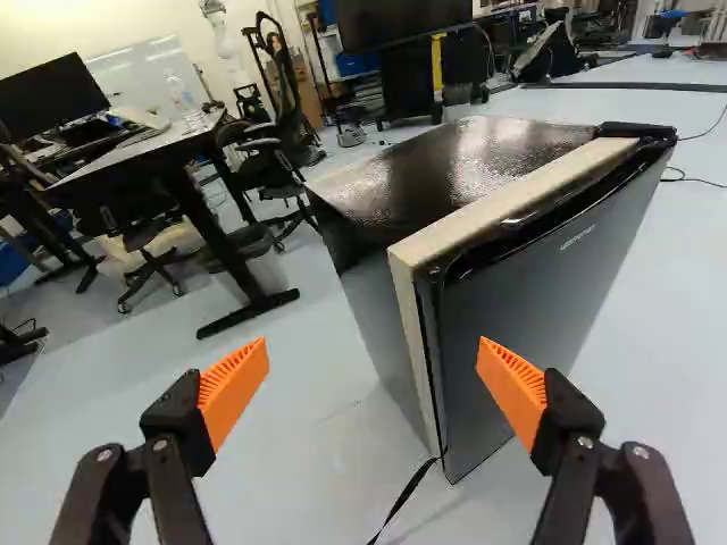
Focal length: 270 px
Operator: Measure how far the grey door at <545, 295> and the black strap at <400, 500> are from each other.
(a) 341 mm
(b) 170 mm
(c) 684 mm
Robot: (c) 684 mm
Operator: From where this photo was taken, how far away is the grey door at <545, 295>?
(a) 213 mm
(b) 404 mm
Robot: (b) 404 mm
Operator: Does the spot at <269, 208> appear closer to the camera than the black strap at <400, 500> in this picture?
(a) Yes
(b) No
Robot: (b) No
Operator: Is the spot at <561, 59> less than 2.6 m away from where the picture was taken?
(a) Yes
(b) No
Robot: (b) No
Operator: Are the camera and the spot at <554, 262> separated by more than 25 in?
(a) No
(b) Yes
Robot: (a) No
